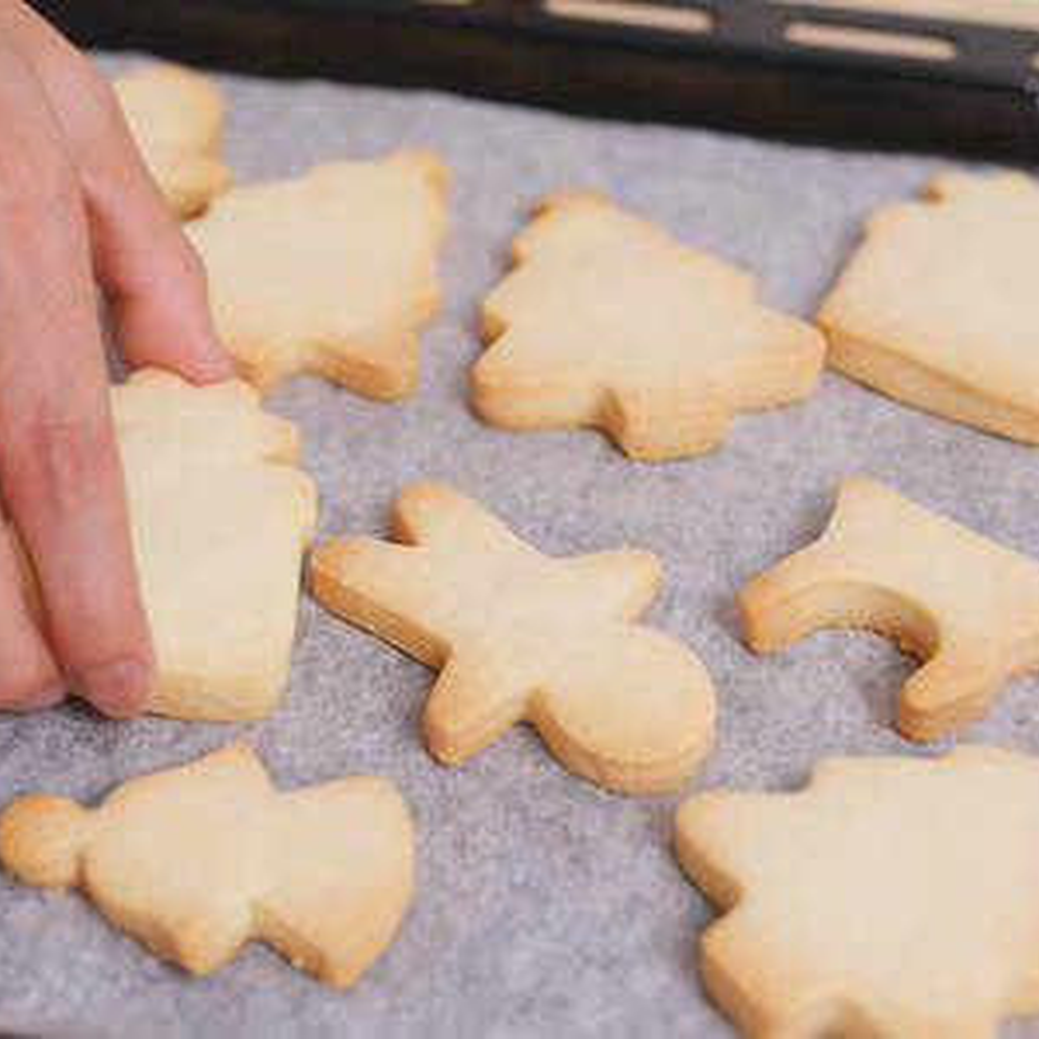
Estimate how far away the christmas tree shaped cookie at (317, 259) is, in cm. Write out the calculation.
Edges: (186, 229), (448, 229)
Actual size ≈ 4.7 cm
Size in the image = 448 - 186 = 262 px
Focal length ≈ 3090 px
Depth = focal length × actual size / size in the image = 3090 × 4.7 / 262 = 55.4 cm
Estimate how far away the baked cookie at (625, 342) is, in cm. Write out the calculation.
Edges: (517, 230), (815, 389)
Actual size ≈ 6.0 cm
Size in the image = √((815 - 517)² + (389 - 230)²) = 338 px
Depth = focal length × actual size / size in the image = 3090 × 6.0 / 338 = 54.9 cm
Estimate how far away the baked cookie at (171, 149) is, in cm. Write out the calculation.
Edges: (136, 65), (206, 209)
Actual size ≈ 3.1 cm
Size in the image = √((206 - 136)² + (209 - 65)²) = 160 px
Depth = focal length × actual size / size in the image = 3090 × 3.1 / 160 = 59.9 cm
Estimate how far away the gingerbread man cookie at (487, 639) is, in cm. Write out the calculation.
Edges: (306, 578), (716, 715)
Actual size ≈ 7.0 cm
Size in the image = √((716 - 306)² + (715 - 578)²) = 432 px
Depth = focal length × actual size / size in the image = 3090 × 7.0 / 432 = 50.1 cm
